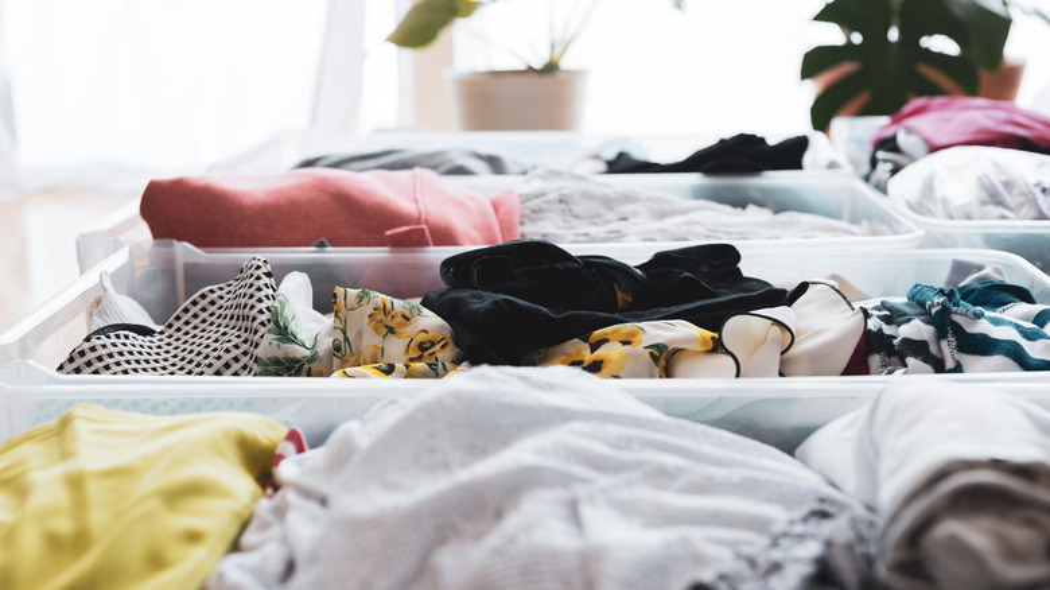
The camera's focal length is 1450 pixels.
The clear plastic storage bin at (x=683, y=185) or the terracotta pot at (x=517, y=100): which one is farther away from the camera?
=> The terracotta pot
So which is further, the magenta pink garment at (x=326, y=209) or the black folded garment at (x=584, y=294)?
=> The magenta pink garment
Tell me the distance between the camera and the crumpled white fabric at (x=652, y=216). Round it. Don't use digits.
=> One hundred twenty-five centimetres
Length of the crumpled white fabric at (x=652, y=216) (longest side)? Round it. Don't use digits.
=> Twenty-nine centimetres
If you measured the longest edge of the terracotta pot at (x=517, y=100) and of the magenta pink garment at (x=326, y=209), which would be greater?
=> The magenta pink garment
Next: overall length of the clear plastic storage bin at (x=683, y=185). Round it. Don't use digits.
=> Seventy-six centimetres
